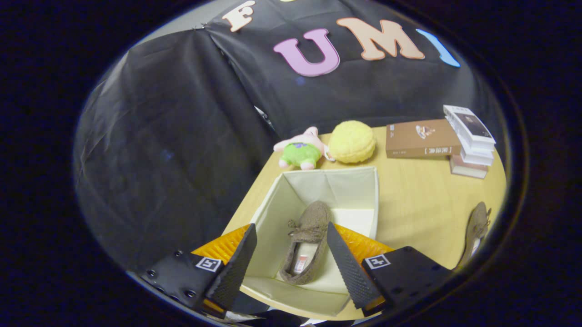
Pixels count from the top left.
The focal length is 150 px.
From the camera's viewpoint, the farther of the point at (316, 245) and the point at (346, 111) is the point at (346, 111).
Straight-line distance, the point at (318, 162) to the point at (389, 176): 0.26 meters.
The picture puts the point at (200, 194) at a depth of 0.52 meters.
